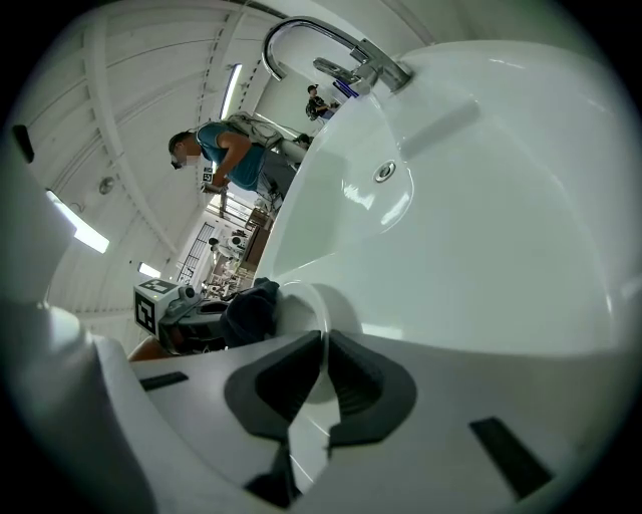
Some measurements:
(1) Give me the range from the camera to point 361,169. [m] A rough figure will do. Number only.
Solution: 0.45
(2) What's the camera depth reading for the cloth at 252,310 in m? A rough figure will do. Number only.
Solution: 0.18
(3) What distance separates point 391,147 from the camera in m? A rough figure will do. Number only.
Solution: 0.35
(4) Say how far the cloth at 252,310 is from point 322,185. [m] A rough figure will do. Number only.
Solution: 0.46
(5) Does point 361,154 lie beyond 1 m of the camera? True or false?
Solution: False
